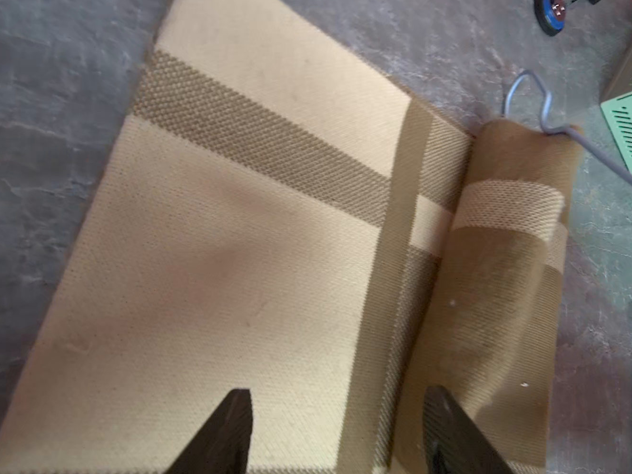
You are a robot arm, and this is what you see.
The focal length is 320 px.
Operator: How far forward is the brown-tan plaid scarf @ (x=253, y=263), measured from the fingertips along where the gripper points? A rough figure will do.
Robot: 6 cm
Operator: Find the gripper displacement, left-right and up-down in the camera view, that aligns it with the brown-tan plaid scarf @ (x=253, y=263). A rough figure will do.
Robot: left: 4 cm, up: 1 cm
